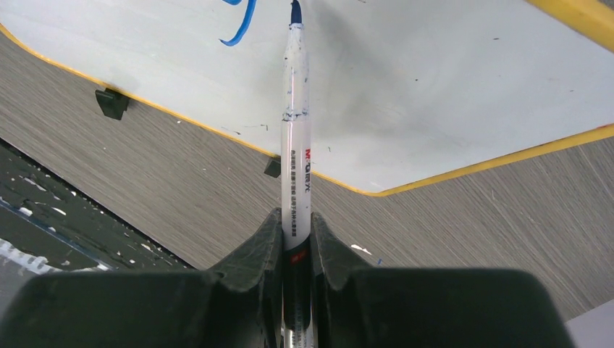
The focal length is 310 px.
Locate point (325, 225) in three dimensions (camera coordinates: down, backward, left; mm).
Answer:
(18, -120, -9)

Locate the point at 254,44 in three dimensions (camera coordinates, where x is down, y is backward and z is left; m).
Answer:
(-0.055, -0.129, 0.020)

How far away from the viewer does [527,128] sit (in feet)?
0.406

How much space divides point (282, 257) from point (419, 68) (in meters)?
0.083

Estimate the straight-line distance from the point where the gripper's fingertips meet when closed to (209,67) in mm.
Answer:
88

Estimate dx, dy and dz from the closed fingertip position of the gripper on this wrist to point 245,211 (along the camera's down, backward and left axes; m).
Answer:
(0.016, -0.174, 0.056)

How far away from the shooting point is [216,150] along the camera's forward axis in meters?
0.293

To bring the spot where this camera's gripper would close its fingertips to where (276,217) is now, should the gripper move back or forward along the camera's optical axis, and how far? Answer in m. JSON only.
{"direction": "back", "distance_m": 0.024}

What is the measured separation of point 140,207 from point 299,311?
0.875 ft

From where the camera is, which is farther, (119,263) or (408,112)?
(119,263)

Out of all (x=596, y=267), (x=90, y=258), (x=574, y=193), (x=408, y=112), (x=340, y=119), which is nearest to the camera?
(x=408, y=112)

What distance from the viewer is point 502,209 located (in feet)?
1.072

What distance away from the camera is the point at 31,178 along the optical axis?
0.992 ft

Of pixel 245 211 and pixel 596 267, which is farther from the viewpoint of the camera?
pixel 596 267

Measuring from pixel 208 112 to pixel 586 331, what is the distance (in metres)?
0.525

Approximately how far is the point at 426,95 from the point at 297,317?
9.8 cm

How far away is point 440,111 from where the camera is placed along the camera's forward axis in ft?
0.429

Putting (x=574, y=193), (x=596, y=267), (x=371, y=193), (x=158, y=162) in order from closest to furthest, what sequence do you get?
1. (x=371, y=193)
2. (x=158, y=162)
3. (x=574, y=193)
4. (x=596, y=267)

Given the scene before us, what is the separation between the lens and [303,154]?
0.104 m

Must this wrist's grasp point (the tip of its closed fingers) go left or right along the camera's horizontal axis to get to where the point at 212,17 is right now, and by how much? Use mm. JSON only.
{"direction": "left", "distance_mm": 32}

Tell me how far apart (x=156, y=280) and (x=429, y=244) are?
1.165ft

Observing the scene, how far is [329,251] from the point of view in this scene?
0.304ft

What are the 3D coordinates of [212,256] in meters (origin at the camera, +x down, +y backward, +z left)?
(0.088, -0.350, 0.101)

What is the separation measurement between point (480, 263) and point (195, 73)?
360 millimetres

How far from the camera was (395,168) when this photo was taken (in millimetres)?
203

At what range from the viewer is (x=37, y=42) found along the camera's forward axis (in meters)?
0.204

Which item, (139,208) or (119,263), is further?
(119,263)
